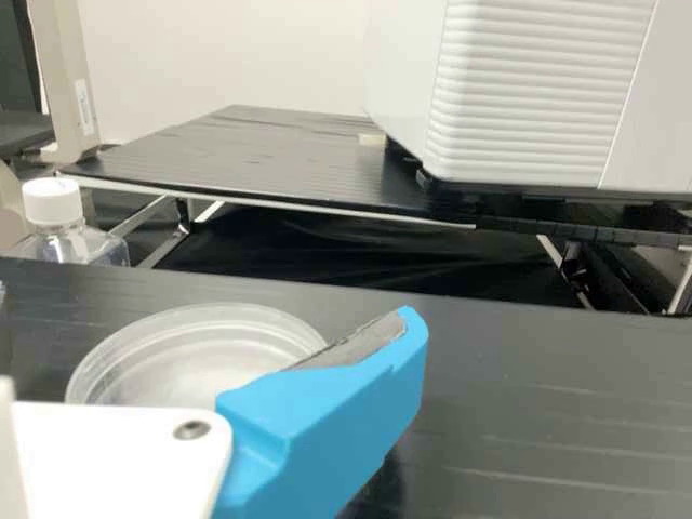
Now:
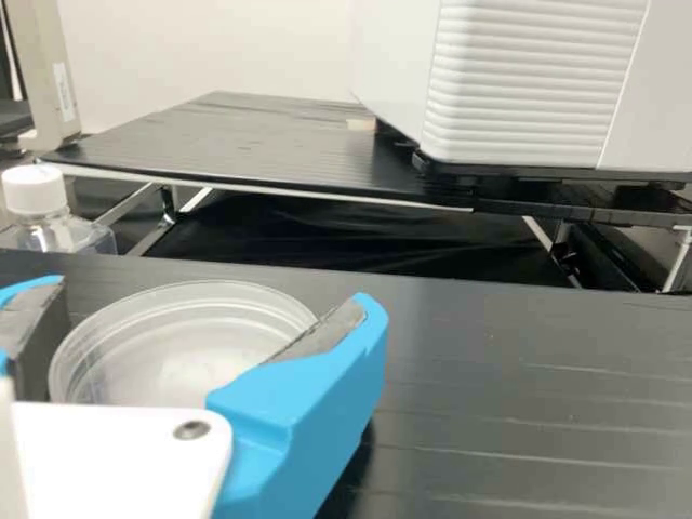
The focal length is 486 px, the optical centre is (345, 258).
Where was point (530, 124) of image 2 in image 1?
[531, 145]
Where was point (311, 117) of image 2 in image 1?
[324, 132]
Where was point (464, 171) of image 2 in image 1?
[466, 189]
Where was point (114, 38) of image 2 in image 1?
[136, 52]
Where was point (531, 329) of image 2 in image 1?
[522, 347]
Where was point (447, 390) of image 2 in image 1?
[433, 405]
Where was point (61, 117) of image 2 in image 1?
[81, 131]
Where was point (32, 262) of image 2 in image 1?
[47, 273]
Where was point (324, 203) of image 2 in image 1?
[336, 216]
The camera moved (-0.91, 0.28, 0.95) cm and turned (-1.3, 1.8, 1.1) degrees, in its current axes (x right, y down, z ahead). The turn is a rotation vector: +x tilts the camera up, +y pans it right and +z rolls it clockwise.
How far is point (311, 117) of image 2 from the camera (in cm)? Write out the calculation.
Same point in image 1: (324, 132)
Lens distortion: small
Without the rotation = (324, 132) rotated by (1.3, -1.8, -1.1) degrees = (306, 120)
Parallax in x = 306 − 311 = -5 px, too small to triangulate
Depth ≈ 77.2 cm
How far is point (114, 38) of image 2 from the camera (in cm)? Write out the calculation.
Same point in image 1: (136, 52)
Lens distortion: small
Without the rotation = (136, 52) rotated by (1.3, -1.8, -1.1) degrees = (111, 40)
Parallax in x = 111 − 114 = -3 px, too small to triangulate
Depth ≈ 114.1 cm
